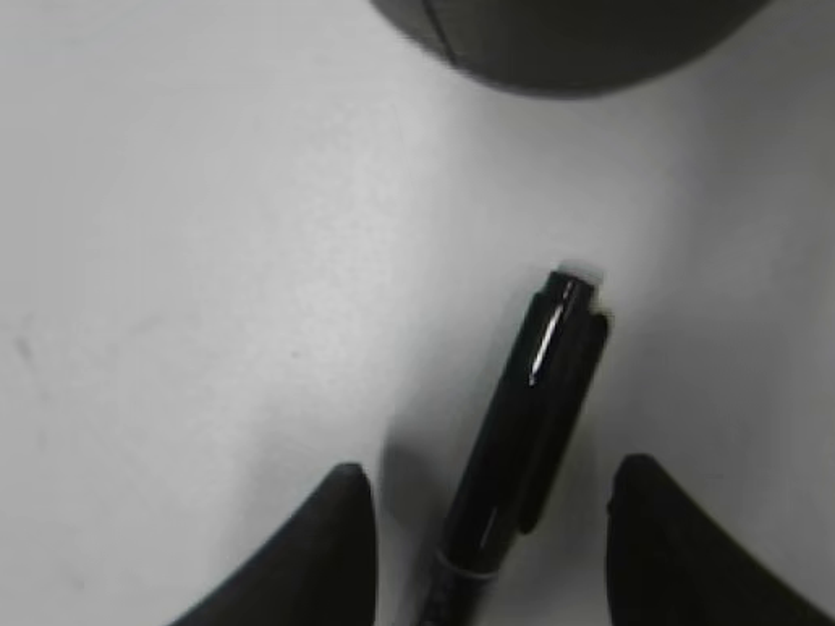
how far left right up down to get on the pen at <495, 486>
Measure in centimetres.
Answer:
right 0.0 centimeters; up 0.3 centimeters
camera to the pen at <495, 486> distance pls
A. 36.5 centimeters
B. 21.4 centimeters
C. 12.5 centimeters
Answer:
C
